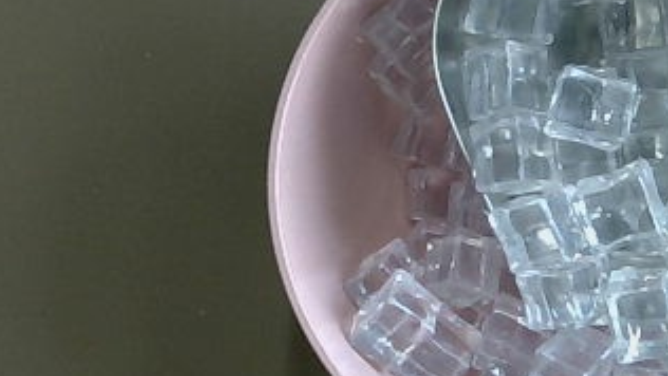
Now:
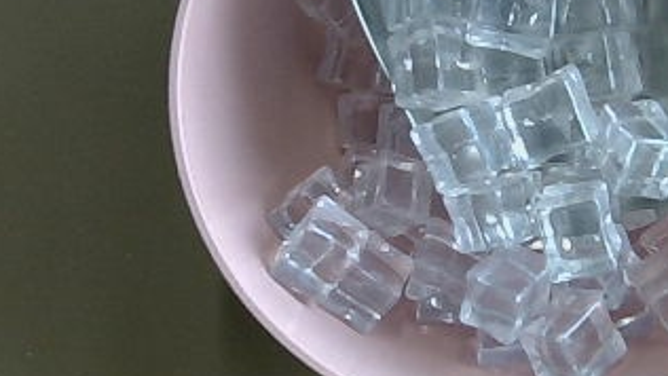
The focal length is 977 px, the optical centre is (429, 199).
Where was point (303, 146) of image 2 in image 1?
[372, 215]
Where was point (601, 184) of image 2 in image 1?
[666, 272]
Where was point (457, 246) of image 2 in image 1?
[526, 322]
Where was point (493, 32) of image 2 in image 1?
[571, 128]
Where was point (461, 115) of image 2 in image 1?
[540, 204]
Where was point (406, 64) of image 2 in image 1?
[486, 151]
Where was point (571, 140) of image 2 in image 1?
[640, 230]
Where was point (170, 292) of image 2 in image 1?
[239, 348]
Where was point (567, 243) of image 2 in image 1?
[632, 326]
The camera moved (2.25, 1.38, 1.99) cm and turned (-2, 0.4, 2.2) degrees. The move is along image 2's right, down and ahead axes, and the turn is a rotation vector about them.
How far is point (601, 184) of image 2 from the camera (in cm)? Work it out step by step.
In image 1: (666, 272)
Lens distortion: small
With the camera's turn undone = (666, 272) rotated by (2, -0.4, -2.2) degrees = (660, 229)
Shift in x = 660 - 601 = 59 px
Pixels from centre = 660 - 429 = 231 px
Depth = (focal length · move right - pixels from centre · move ahead) / shift = (977 · 2.25 - 231 · 1.99) / 59 = (2198.25 - 459.69) / 59 = 1738.56 / 59 = 29.5 cm
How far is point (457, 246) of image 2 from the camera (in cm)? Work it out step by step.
In image 1: (526, 322)
Lens distortion: small
With the camera's turn undone = (526, 322) rotated by (2, -0.4, -2.2) degrees = (523, 284)
Shift in x = 523 - 457 = 66 px
Pixels from centre = 523 - 429 = 94 px
Depth = (focal length · move right - pixels from centre · move ahead) / shift = (977 · 2.25 - 94 · 1.99) / 66 = (2198.25 - 187.06) / 66 = 2011.19 / 66 = 30.5 cm
